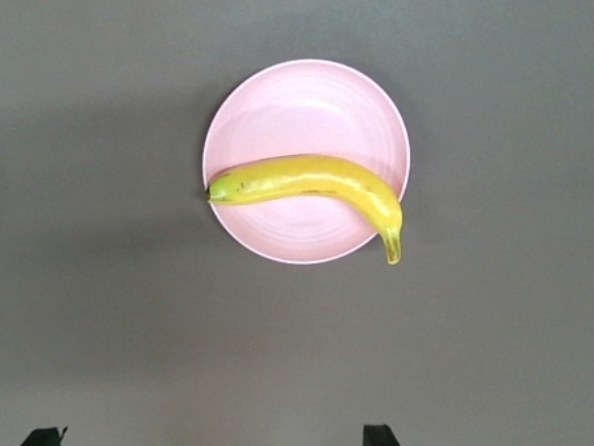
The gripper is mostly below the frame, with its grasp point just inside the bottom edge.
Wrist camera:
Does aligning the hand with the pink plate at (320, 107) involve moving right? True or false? true
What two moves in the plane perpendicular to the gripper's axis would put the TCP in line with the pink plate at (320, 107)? 8.5 cm right, 15.6 cm up
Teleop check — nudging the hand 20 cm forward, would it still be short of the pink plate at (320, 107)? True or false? true
